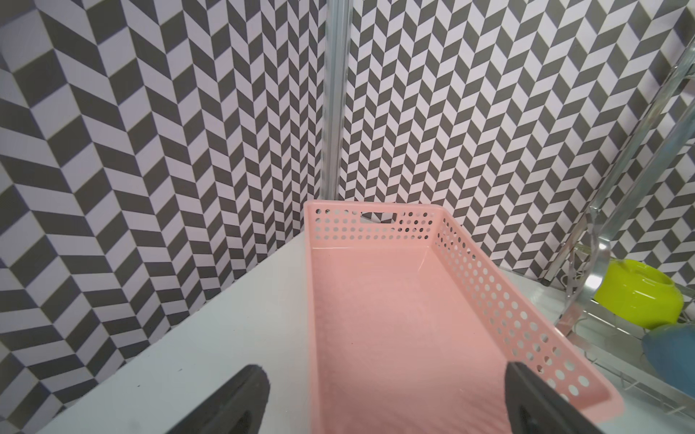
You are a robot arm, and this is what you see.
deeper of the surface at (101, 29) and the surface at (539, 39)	surface at (539, 39)
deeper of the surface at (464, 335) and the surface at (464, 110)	surface at (464, 110)
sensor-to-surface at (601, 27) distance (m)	0.34
